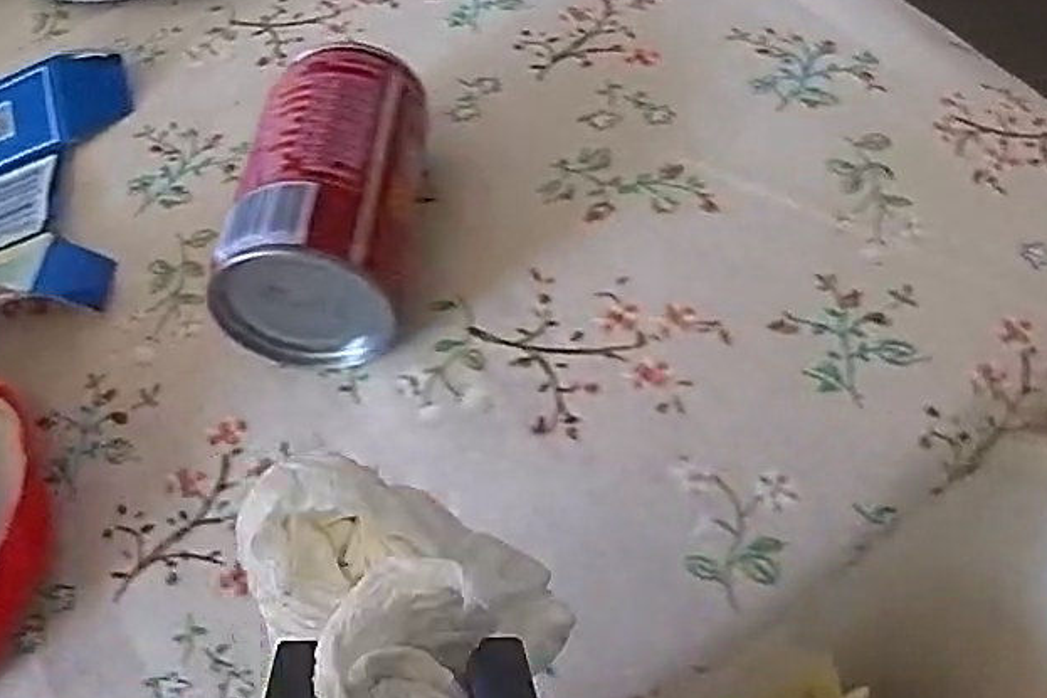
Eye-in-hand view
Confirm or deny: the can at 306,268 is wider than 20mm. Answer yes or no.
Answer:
yes
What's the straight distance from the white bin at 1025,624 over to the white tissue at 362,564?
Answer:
~302mm
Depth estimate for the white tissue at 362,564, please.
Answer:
~126mm
